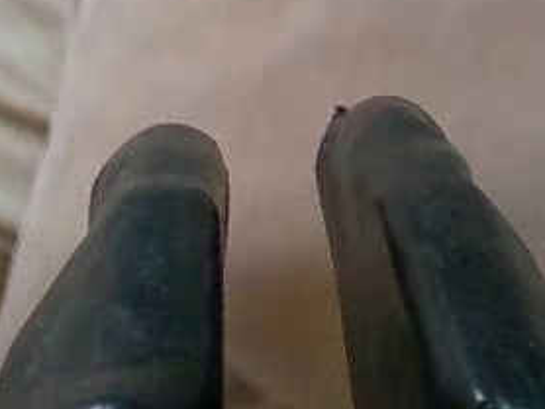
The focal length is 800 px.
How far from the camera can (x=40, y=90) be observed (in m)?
0.24

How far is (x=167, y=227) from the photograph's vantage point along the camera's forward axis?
0.220 ft

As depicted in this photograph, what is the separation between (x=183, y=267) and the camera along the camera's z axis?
6.3cm

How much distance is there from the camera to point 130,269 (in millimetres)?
62

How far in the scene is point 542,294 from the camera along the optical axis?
63 mm

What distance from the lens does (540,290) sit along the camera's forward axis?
63 millimetres

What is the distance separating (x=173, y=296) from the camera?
6.1cm
